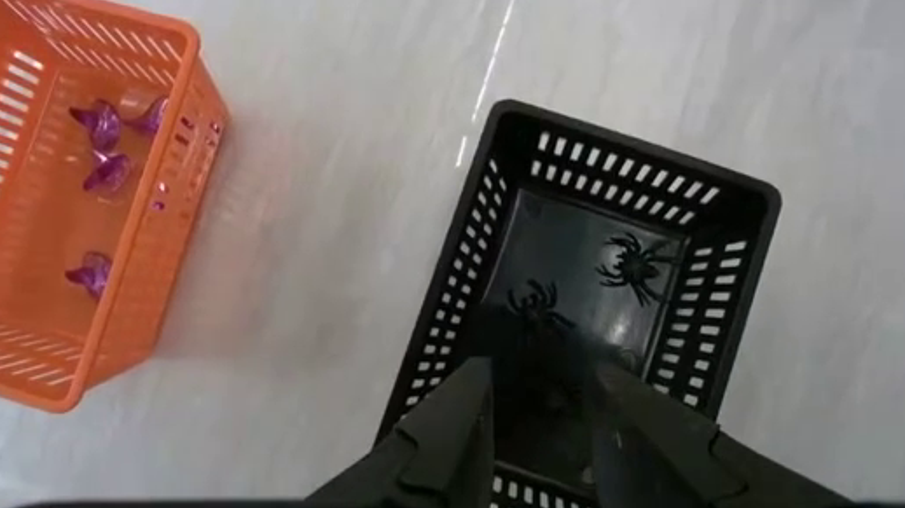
**Question:** How far should the fingers shift up or down, in the wrist frame, to be in line with the orange basket at (39, 49)?
**Answer:** up by 2.7 in

**Question:** how far are the fingertips from the black basket at (610, 236)?
**Answer:** 6.3 in

**Question:** What direction, left or right, puts the gripper in line with the dark spider at (633, 271)?
**Answer:** right

**Question:** How far is the orange basket at (39, 49) displaced sideways from the gripper fingers?
**Answer:** left by 8.5 in

**Question:** remaining TCP advance to the orange basket at (39, 49)?
**Answer:** 7.1 in

